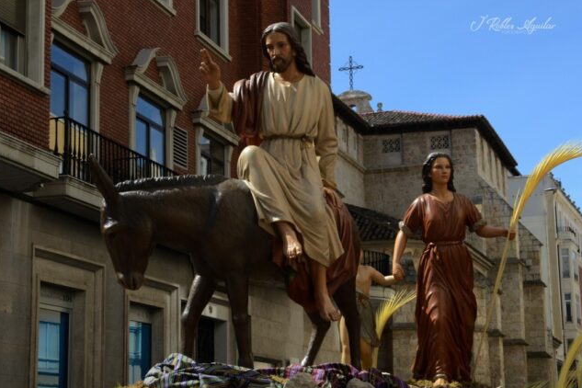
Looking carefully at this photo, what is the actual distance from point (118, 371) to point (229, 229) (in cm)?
1483

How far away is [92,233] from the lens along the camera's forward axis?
21.0m

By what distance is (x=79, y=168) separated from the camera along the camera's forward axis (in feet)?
65.9

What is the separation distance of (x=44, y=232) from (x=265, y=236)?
1287 centimetres

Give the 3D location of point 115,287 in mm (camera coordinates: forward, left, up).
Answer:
(21461, 3227, -1715)

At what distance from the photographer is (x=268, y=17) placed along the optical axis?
2992cm

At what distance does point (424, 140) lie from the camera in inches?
2123

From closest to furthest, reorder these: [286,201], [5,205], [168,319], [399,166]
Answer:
[286,201]
[5,205]
[168,319]
[399,166]

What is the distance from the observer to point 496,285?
29.4 ft

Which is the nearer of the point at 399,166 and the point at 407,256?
the point at 407,256

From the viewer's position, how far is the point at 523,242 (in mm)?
63267

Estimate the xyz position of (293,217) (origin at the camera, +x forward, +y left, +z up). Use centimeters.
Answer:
(741, -2, -15)

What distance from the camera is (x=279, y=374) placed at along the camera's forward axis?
6866 millimetres

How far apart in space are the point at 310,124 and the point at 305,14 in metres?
24.9

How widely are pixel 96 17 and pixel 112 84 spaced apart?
4.86 ft

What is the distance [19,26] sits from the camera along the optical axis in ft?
60.8

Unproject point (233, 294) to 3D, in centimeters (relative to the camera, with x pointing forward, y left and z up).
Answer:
(707, 35, -61)

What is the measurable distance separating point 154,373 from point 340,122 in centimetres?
4260

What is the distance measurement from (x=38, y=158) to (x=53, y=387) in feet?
15.0

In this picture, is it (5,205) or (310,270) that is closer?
(310,270)

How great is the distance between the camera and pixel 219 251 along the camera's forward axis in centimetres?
710

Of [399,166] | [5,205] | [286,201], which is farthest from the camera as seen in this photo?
[399,166]

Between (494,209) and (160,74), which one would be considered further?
(494,209)
